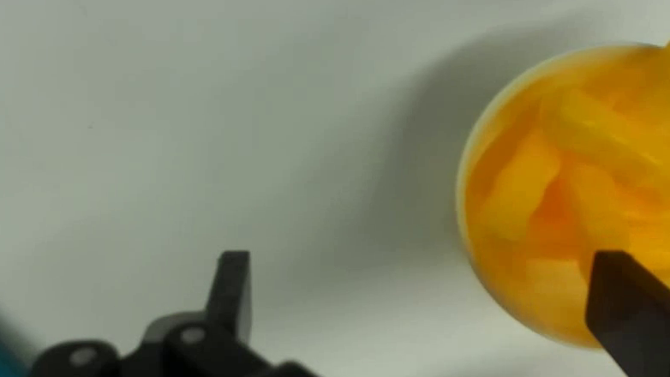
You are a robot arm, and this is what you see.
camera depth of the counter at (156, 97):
8 in
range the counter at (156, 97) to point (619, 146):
6 in
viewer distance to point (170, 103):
8 in
